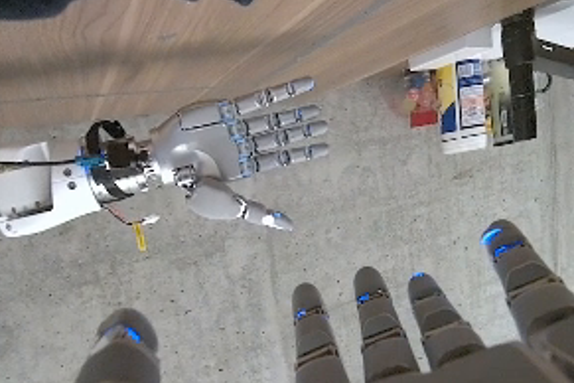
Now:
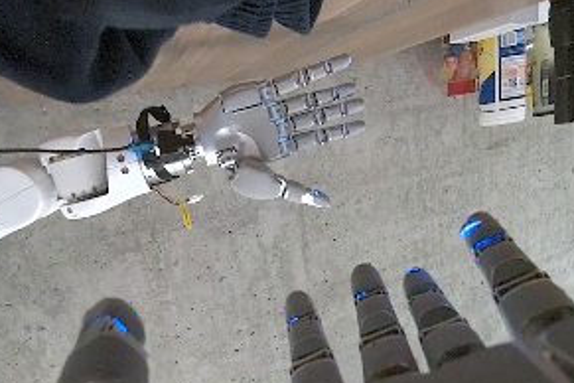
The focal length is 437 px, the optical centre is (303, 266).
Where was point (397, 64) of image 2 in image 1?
[361, 96]
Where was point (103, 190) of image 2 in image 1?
[47, 206]
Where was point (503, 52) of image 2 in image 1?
[462, 82]
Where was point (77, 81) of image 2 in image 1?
out of view
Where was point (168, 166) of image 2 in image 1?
[120, 183]
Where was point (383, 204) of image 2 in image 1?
[353, 233]
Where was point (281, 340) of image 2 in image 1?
[252, 375]
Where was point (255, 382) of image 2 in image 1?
out of view
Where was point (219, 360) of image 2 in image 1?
out of view
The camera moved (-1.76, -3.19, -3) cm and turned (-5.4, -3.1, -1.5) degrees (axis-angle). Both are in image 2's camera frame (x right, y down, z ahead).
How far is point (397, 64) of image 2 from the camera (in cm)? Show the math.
In image 1: (361, 96)
Lens distortion: small, but non-square pixels can throw off triangulation
Estimated depth ≈ 114.9 cm
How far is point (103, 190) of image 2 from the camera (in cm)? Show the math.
In image 1: (47, 206)
Lens distortion: small, but non-square pixels can throw off triangulation
Estimated depth ≈ 51.6 cm
